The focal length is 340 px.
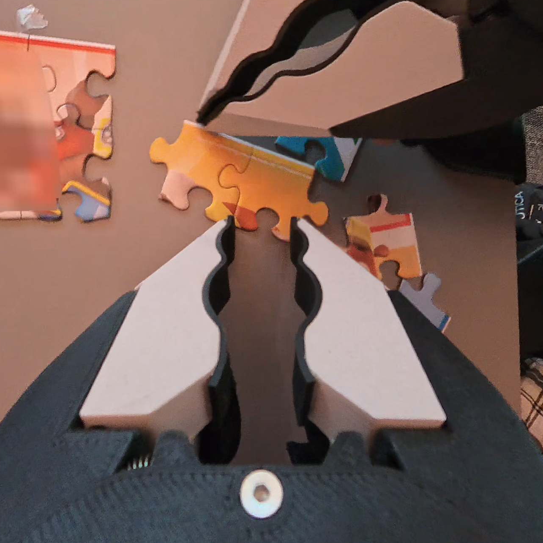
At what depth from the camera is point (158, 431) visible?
6.4 centimetres

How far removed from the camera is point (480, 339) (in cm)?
18.2

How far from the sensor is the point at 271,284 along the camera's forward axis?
6.19 inches

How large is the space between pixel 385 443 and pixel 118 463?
4.6cm

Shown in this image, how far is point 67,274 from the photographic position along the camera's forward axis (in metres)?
0.14

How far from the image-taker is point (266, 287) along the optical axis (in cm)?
15.7

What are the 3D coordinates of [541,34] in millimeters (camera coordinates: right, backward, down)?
(63, -80, -56)

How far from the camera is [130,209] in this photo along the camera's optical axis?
0.14 meters

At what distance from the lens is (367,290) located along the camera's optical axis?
9.5cm

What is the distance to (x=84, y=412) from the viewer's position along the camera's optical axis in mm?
64

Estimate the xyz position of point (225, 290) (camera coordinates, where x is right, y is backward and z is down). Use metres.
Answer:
(-0.015, -0.108, 0.006)

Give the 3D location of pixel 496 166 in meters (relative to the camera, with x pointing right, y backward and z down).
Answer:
(0.121, -0.185, -0.057)

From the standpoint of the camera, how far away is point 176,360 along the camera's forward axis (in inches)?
2.93

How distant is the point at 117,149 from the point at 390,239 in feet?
0.45

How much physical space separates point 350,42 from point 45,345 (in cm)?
15.3
